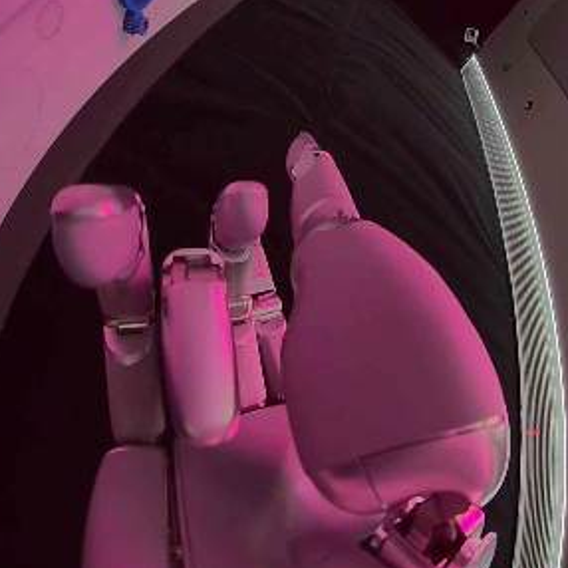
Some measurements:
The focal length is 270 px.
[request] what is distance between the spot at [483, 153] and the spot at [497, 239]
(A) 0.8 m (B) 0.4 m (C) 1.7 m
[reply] A
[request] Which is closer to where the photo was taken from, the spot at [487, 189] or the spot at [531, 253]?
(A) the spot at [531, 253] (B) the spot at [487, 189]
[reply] A
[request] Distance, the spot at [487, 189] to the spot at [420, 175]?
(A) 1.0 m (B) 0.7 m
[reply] A
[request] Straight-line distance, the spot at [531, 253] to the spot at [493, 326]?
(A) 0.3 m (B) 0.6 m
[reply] B
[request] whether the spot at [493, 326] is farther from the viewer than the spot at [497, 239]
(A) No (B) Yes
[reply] A
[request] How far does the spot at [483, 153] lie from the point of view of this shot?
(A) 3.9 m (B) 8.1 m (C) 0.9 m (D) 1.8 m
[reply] D
